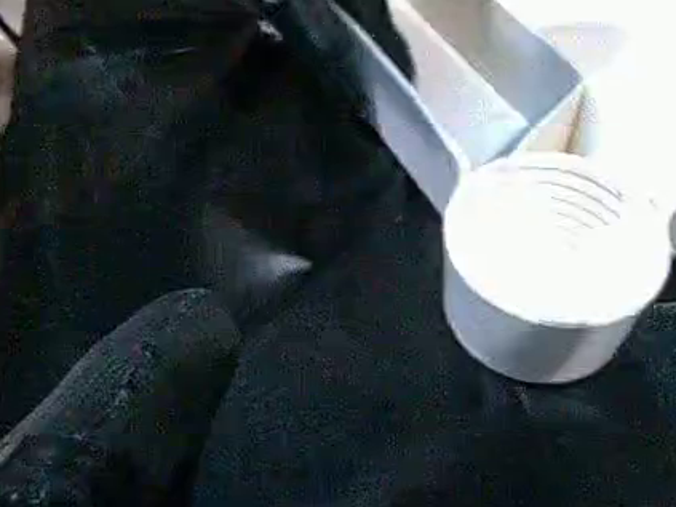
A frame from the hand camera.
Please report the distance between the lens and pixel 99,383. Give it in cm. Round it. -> 7 cm.
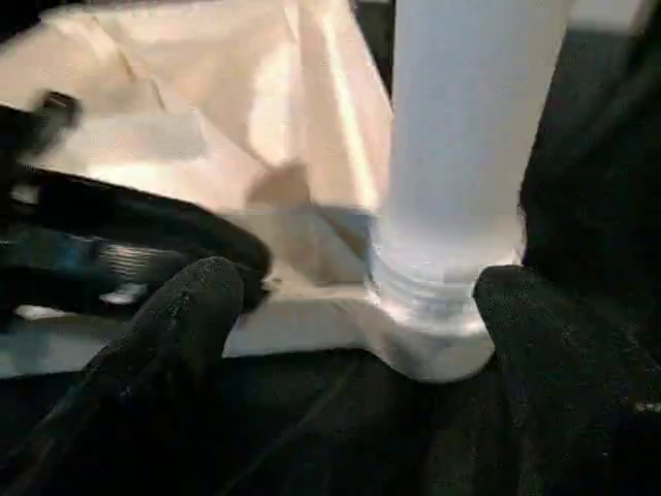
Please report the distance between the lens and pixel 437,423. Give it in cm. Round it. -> 14 cm.
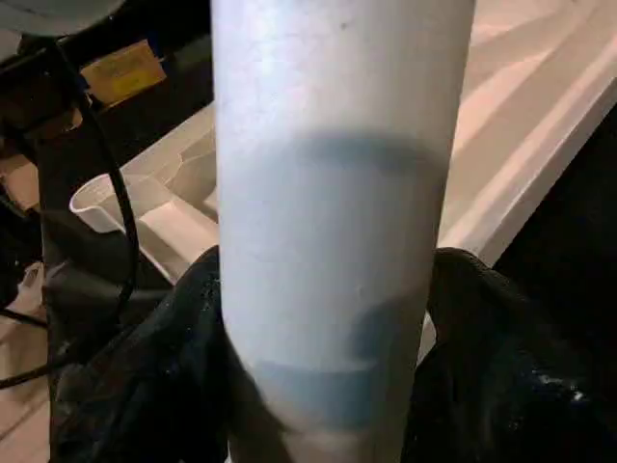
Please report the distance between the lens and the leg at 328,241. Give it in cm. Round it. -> 6 cm.
